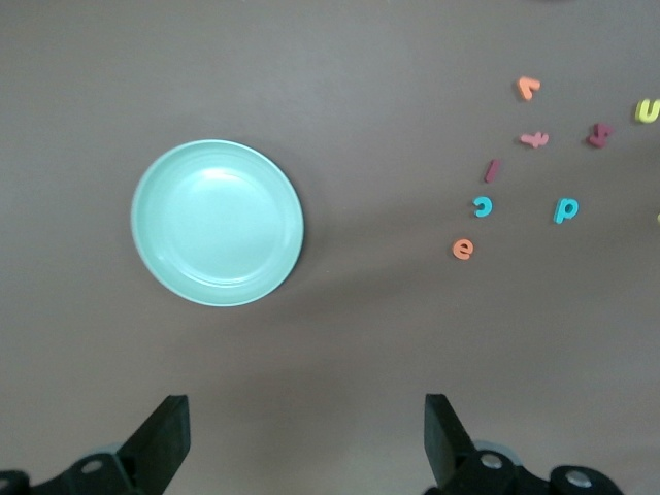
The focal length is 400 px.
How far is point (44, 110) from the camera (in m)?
0.452
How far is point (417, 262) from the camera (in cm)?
51.0
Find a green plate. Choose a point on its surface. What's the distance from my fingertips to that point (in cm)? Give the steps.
Where the fingertips would meet: pixel (308, 403), depth: about 16.4 cm
Green plate: pixel (217, 213), depth: about 48.1 cm
Ahead = object depth - fingertip depth = 48.1 - 16.4 = 31.7 cm
Right of the fingertips: about -12.9 cm
Down from the fingertips: about -10.8 cm
Distance = sqrt(ahead^2 + right^2 + down^2) = sqrt(31.7^2 + (-12.9)^2 + (-10.8)^2) = 35.9 cm
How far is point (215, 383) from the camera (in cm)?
54.0
